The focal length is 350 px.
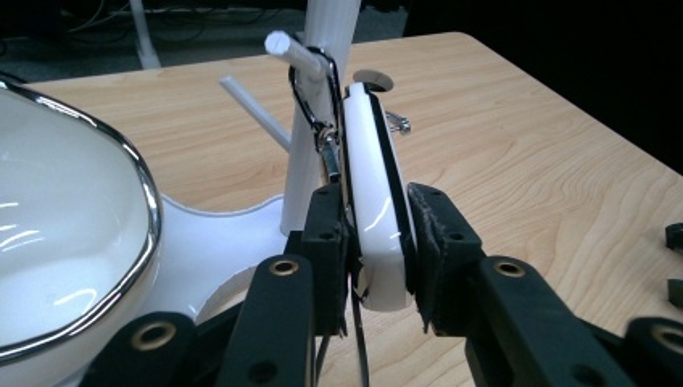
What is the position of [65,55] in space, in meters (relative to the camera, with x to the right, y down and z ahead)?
(-1.146, -0.572, 1.437)

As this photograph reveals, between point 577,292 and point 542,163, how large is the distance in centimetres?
15.1

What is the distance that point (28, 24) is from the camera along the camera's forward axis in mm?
1358

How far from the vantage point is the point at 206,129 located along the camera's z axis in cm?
30.9

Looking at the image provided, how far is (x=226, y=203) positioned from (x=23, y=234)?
114 millimetres

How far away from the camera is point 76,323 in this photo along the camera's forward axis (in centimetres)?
12.6

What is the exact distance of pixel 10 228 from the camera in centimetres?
17.5

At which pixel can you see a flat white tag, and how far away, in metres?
[372, 202], 0.091 metres

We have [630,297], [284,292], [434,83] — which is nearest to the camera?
[284,292]

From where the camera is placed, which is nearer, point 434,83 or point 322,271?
point 322,271

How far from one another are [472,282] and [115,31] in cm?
204.1

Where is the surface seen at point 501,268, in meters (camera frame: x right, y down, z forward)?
(0.033, 0.015, 0.072)

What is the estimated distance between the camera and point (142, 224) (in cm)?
18.7

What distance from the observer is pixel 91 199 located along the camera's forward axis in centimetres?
18.9

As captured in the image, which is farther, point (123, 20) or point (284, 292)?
point (123, 20)

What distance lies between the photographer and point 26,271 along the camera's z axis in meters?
0.182

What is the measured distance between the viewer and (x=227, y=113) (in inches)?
12.95

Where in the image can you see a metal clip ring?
[318, 105]

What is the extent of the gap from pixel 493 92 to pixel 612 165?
15.9cm
